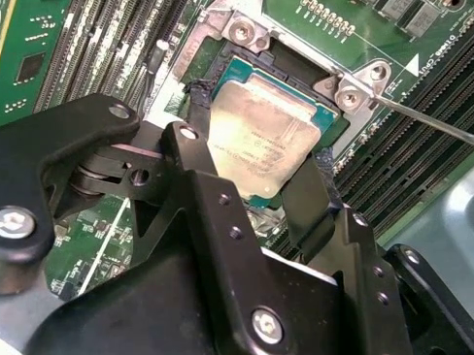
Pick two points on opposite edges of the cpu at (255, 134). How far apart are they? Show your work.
Actual size ≈ 4.2 cm
Edge pixels: (208, 106), (302, 162)
Apparent size = sqrt((302 - 208)^2 + (162 - 106)^2) = 109 px
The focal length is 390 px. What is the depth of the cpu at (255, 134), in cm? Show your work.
Depth = focal length * actual size / apparent size = 390 * 4.2 / 109 = 15.0 cm
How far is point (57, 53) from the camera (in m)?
0.136
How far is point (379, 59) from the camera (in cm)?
13.8
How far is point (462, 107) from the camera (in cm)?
14.8
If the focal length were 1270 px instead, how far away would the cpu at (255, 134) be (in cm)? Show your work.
Depth = focal length * actual size / apparent size = 1270 * 4.2 / 109 = 48.9 cm
